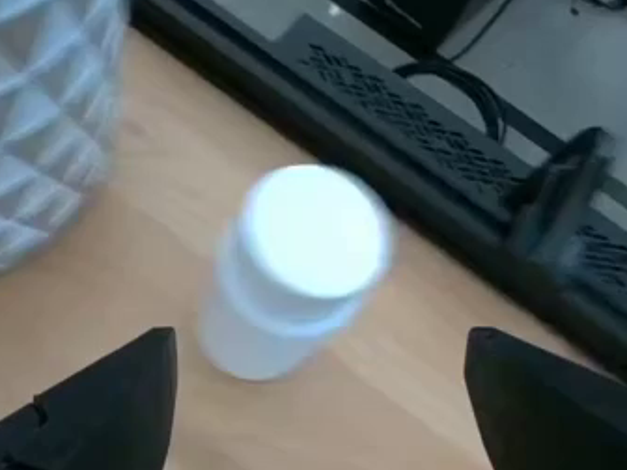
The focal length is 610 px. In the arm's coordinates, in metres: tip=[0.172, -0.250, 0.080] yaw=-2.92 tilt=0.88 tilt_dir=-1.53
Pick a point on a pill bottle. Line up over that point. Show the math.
Pill bottle: at (292, 273)
Spot straight below the gripper: (229, 444)
Error right in the image ≈ 0.000 m
Error up in the image ≈ 0.025 m
Image right, in the arm's axes = (cos(yaw), sin(yaw)) = (cos(-2.92), sin(-2.92)) = (-0.976, -0.220)
Image up, in the arm's axes = (-sin(yaw), cos(yaw)) = (0.220, -0.976)
Move = error right · image right + error up · image up = 0.000 · (-0.976, -0.220) + 0.025 · (0.220, -0.976) = (0.006, -0.024) m
New position = tip + move = (0.172, -0.250) + (0.006, -0.024) = (0.178, -0.274) m
Distance to move = √(0.006² + (-0.024)²) = 0.025 m
Lined up already (within 0.02 m)? 0.025 ≥ 0.02, so no
